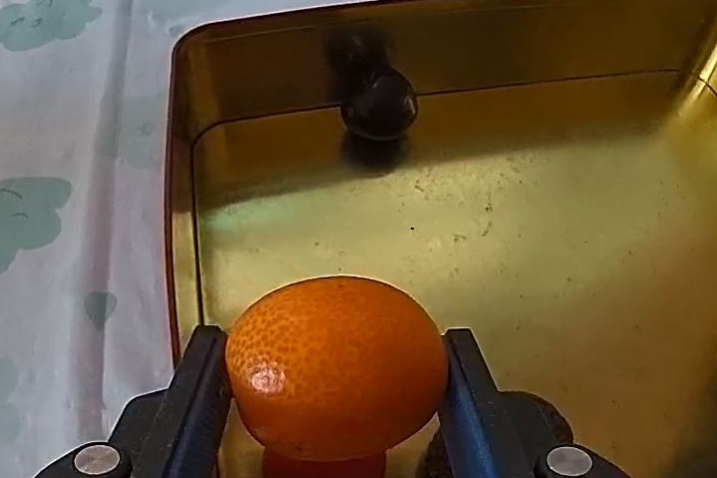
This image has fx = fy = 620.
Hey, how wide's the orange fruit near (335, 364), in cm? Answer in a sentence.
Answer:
To fit around the orange fruit near (335, 364), the fingers should spread 3.7 centimetres.
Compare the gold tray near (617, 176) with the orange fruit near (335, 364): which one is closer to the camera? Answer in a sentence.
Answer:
Comparing the gold tray near (617, 176) and the orange fruit near (335, 364), the smaller distance from the camera belongs to the orange fruit.
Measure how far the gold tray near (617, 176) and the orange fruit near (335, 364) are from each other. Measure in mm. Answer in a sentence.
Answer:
Measured point to point, the gold tray near (617, 176) and the orange fruit near (335, 364) are 169 millimetres apart.
